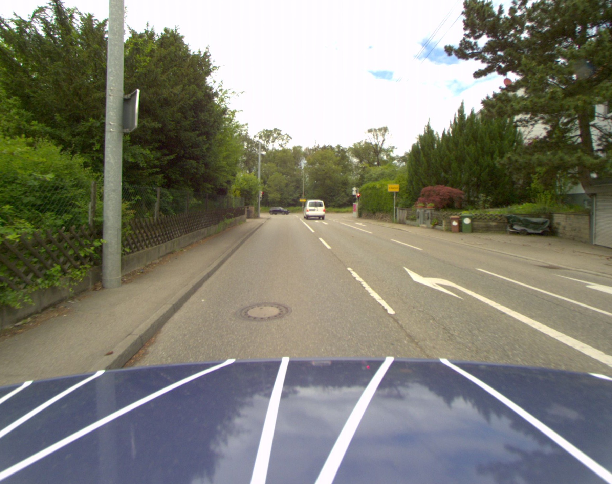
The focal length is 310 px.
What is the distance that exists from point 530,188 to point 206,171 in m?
22.5

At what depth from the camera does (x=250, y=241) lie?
13337 mm

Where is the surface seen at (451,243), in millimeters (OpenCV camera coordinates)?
(6475, 0, 14419)

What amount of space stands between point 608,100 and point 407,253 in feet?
24.8

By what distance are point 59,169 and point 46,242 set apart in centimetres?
114

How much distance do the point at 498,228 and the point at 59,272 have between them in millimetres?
19069

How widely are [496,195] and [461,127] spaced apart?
559 cm

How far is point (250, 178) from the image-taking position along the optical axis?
32.0 metres

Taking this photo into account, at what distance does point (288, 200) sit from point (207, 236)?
5917 centimetres

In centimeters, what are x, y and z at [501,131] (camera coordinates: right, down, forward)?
(1365, -784, 2182)

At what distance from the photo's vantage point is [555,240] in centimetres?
1501

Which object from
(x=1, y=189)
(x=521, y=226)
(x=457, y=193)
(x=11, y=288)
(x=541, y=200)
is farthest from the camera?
(x=457, y=193)

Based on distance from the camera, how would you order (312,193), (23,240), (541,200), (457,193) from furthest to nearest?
1. (312,193)
2. (457,193)
3. (541,200)
4. (23,240)

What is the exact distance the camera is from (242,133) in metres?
13.6

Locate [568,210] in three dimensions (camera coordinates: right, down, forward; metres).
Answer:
(12.99, -1.66, 16.14)

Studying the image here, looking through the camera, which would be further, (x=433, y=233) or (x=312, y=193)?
(x=312, y=193)

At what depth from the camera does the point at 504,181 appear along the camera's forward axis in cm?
2179

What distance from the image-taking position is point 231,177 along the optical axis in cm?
1529

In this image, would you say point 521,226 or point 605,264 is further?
point 521,226

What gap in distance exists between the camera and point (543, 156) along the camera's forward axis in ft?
42.2

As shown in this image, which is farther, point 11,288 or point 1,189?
point 1,189

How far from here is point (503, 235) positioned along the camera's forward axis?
17.2 metres

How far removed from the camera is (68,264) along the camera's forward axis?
13.6 ft
